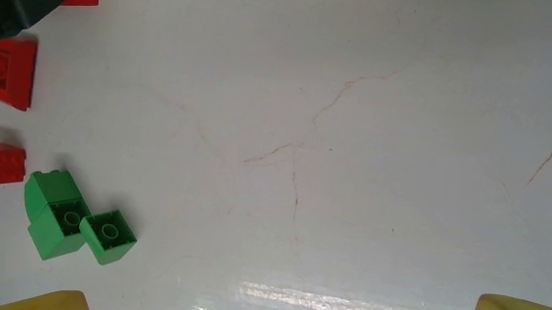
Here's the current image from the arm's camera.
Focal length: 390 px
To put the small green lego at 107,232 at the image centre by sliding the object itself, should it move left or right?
Right.
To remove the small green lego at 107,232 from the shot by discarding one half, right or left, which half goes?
Left.
